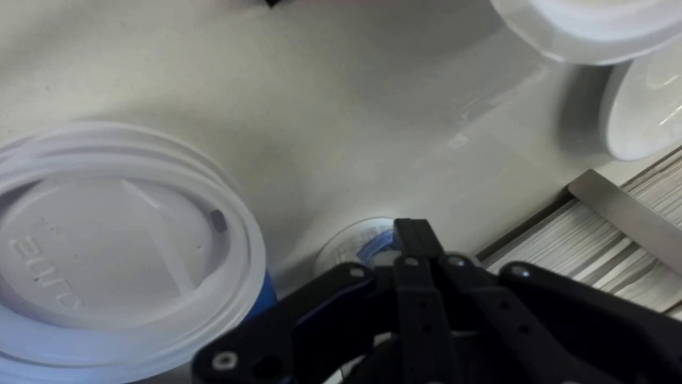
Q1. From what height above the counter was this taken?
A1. The camera is at 12.6 cm.

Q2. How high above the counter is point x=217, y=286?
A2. It's 2.6 cm up.

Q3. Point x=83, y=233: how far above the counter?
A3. Its height is 1.9 cm.

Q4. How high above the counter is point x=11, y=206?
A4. Its height is 1.7 cm.

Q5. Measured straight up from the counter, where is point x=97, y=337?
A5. It's 2.2 cm up.

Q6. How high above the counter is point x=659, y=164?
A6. Its height is 0.0 cm.

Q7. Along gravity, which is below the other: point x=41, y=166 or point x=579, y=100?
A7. Point x=579, y=100 is lower.

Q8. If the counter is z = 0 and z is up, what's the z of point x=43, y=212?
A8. It's 1.8 cm up.

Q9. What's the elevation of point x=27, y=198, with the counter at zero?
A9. It's 1.7 cm up.

